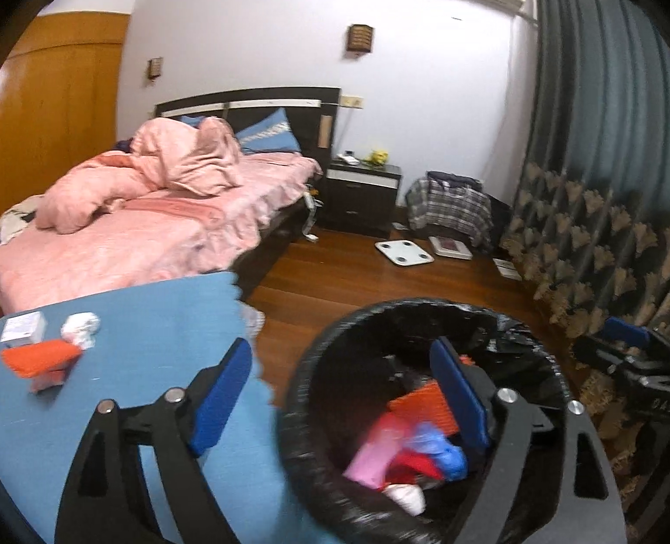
> Find the distance between the spot at column 366, row 166 and the camera. No need to be exact. Write numbers in words.
one hundred seventy-one centimetres
> Find the distance between the spot at column 438, row 162 and the camera. No need to be exact. Write numbers in words.
one hundred eighty-two centimetres
> Find the distance between the spot at column 300, row 253 and the camera. No need to be exact. Write numbers in words.
one hundred fifty-six centimetres
> Find the distance between the spot at column 159, row 169 and the camera. No need to be exact. Write numbers in words.
ninety-five centimetres
> Find the distance between the spot at column 439, row 423 and the camera. No need to be exact. Write numbers in words.
thirty centimetres
> Find the distance between the spot at column 238, row 405 and the camera. No need to be exact. Write numbers in words.
twenty-three centimetres
